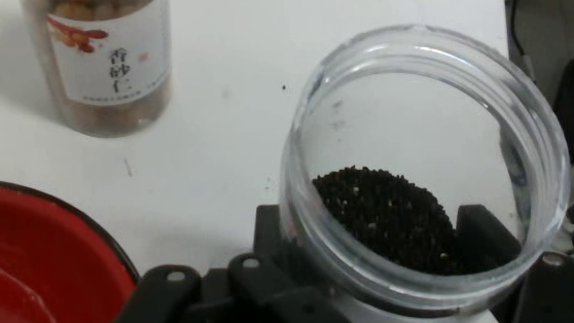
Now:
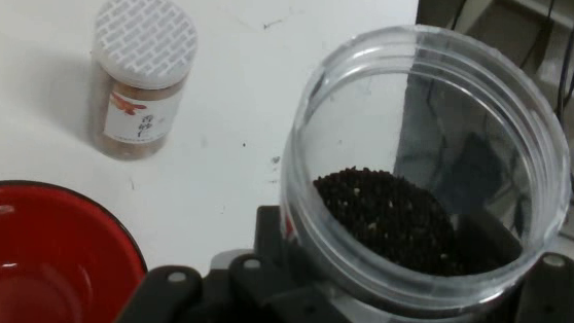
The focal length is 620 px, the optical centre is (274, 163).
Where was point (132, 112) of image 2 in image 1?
[89, 48]
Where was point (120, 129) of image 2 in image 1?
[85, 82]
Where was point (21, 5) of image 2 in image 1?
out of view
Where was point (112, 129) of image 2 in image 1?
[75, 86]
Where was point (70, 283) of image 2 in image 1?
out of view
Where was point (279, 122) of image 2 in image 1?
[329, 51]
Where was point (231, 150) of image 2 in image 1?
[267, 99]
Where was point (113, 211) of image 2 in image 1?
[104, 211]
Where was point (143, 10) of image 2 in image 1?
out of view
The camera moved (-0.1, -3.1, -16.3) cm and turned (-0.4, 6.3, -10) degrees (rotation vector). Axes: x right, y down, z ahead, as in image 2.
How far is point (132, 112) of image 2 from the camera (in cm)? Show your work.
In image 1: (89, 48)
Lens distortion: small
With the camera's turn undone = (89, 48) rotated by (0.4, -6.3, 10) degrees = (36, 1)
Shift in y = 1 - 112 = -111 px
Pixels from centre = 1 - 163 = -162 px
Depth = (focal length * move down - pixels from centre * move ahead) / shift = (620 * (-3.1) - (-162) * (-16.3)) / (-111) = (-1922 - 2640.6) / (-111) = -4562.6 / (-111) = 41.1 cm
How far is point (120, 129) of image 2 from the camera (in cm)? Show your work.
In image 1: (85, 82)
Lens distortion: small
With the camera's turn undone = (85, 82) rotated by (0.4, -6.3, 10) degrees = (26, 35)
Shift in x = 26 - 120 = -94 px
Pixels from centre = 26 - 274 = -248 px
Depth = (focal length * move right - pixels from centre * move ahead) / shift = (620 * (-0.1) - (-248) * (-16.3)) / (-94) = (-62 - 4042.4) / (-94) = -4104.4 / (-94) = 43.7 cm
